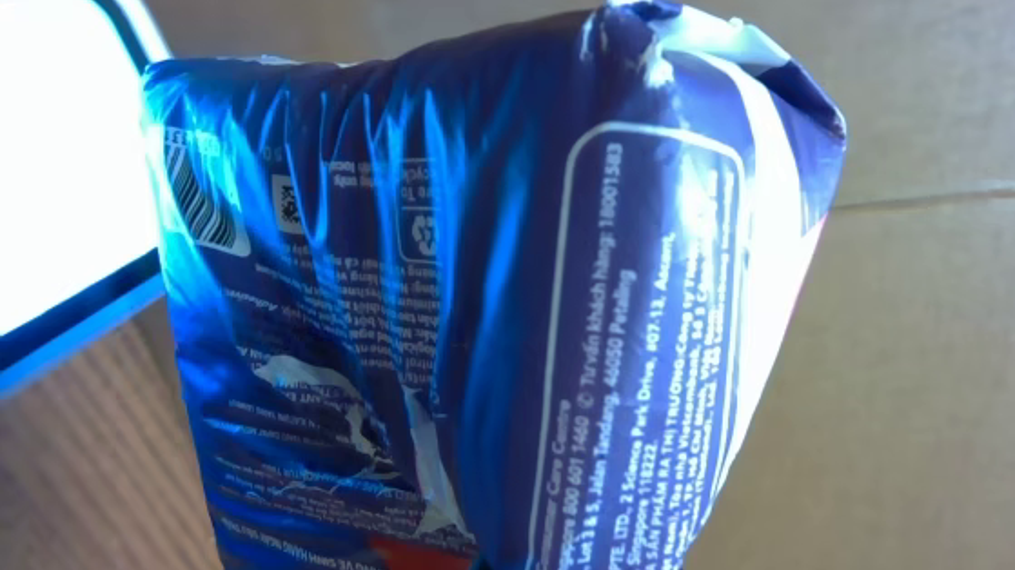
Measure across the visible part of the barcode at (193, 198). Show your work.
True span ≈ 2.2 cm
Edge pixels: (166, 163), (237, 255)
Apparent span = √((237 - 166)² + (255 - 163)²) = 116 px
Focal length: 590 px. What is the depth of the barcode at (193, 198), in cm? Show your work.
Depth = focal length · true span / apparent span = 590 · 2.2 / 116 = 11.2 cm
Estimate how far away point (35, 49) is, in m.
0.129
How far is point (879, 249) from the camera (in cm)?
25.5
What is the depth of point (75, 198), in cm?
13.8
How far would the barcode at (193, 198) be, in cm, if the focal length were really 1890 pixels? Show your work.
Depth = focal length · true span / apparent span = 1890 · 2.2 / 116 = 35.8 cm
